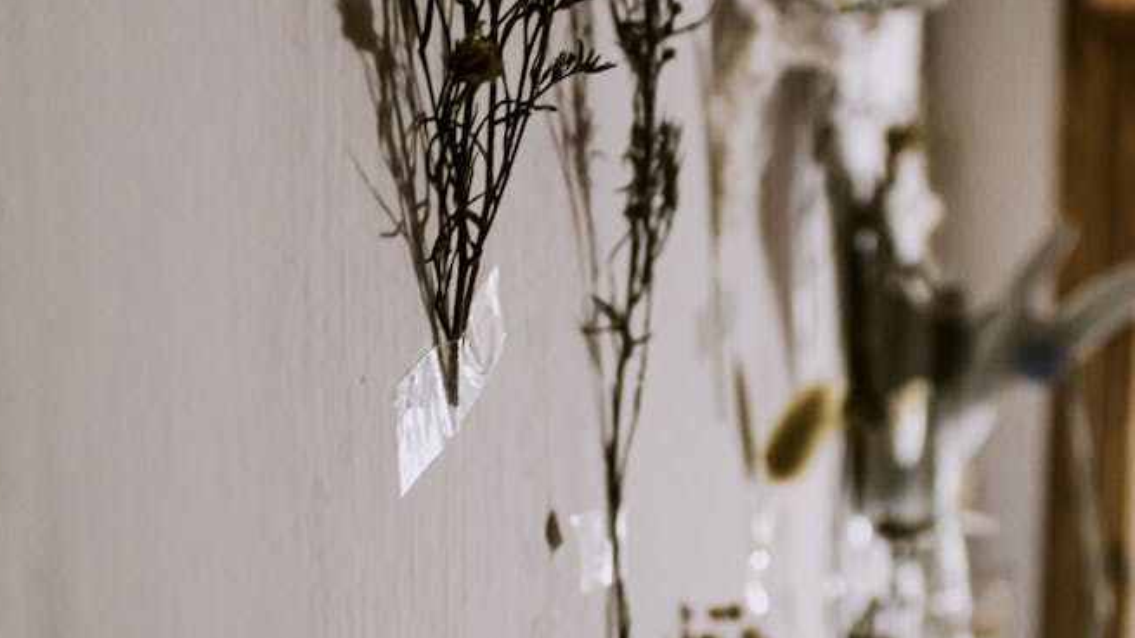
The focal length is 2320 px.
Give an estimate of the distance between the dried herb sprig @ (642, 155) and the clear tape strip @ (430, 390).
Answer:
0.125 m
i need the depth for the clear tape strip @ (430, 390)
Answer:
0.382 m
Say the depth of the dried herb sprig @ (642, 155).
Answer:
0.488 m
